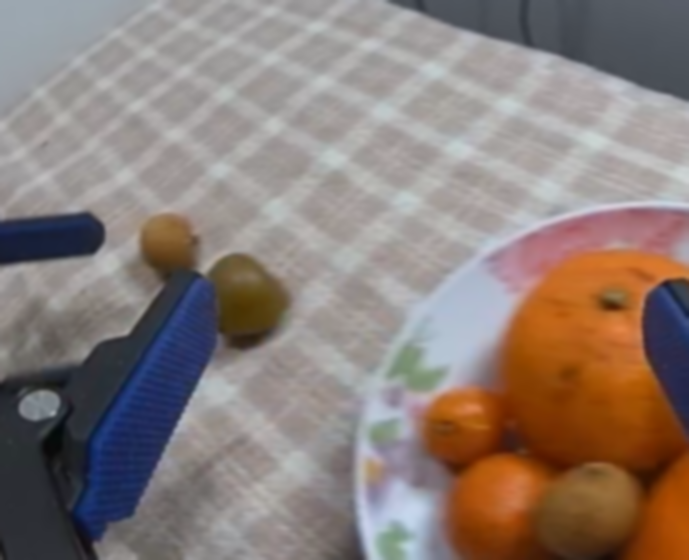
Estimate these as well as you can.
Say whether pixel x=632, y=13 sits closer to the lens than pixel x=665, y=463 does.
Nope
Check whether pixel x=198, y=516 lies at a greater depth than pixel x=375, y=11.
Nope
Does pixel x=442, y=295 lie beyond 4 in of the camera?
Yep
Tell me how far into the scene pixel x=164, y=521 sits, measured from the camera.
8.4 in
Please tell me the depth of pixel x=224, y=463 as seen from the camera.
8.7 in
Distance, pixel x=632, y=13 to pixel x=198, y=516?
17.4 in
